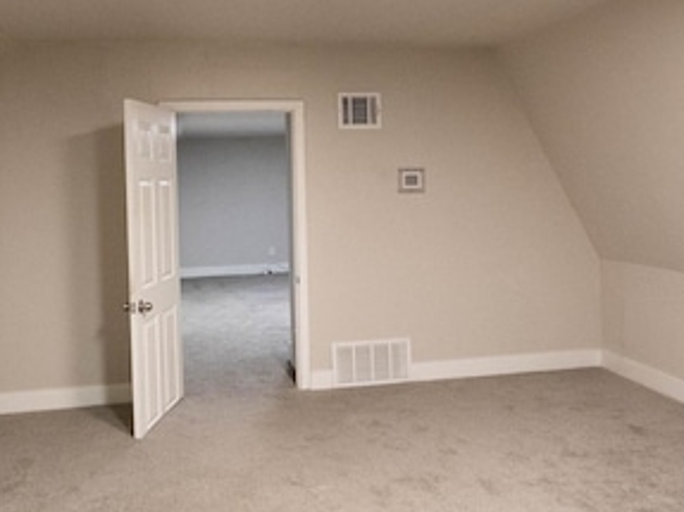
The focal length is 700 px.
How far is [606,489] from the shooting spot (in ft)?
11.1

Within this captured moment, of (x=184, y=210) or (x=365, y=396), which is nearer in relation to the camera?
(x=365, y=396)

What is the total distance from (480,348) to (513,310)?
37 centimetres

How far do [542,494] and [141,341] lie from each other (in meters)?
2.26

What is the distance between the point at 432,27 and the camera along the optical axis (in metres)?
4.26

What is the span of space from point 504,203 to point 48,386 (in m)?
3.38

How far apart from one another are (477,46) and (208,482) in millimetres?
3392

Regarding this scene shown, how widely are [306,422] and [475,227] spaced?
1.89 m

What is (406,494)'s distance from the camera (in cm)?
336

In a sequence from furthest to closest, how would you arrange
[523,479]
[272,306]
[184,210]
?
1. [184,210]
2. [272,306]
3. [523,479]

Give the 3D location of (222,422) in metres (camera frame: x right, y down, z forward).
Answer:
(-0.73, 1.00, 4.32)

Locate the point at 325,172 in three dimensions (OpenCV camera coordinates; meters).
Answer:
(-0.12, -0.60, 4.87)

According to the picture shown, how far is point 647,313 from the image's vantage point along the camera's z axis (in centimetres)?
488

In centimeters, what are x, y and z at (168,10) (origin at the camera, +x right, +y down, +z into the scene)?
(-95, -134, 369)

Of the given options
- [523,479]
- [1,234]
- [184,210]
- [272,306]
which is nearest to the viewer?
[523,479]

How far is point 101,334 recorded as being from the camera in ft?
15.2

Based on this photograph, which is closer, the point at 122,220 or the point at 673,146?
the point at 673,146

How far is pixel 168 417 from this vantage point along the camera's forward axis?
4.40m

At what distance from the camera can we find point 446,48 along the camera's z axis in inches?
195

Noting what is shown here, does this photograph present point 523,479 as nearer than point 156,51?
Yes

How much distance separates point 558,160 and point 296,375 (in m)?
2.43

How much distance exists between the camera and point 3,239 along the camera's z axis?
4422mm

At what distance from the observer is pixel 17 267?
447cm
